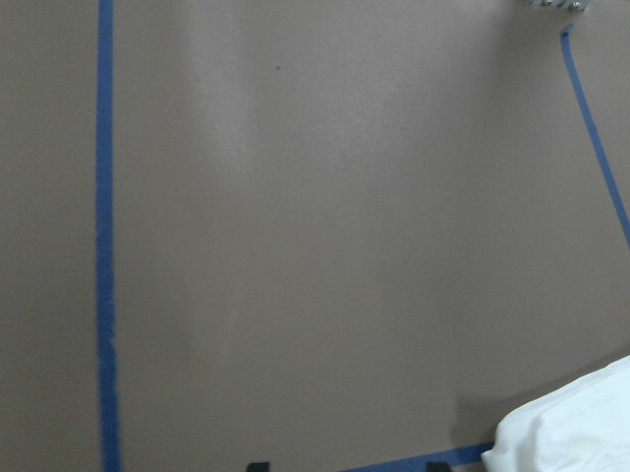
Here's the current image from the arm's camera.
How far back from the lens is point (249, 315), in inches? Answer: 11.0 in, roughly.
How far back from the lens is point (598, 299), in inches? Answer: 13.5 in, roughly.
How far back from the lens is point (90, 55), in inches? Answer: 12.2 in, roughly.
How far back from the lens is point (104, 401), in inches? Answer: 9.7 in, roughly.
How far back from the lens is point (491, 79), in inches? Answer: 15.4 in, roughly.
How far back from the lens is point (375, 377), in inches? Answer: 11.2 in, roughly.
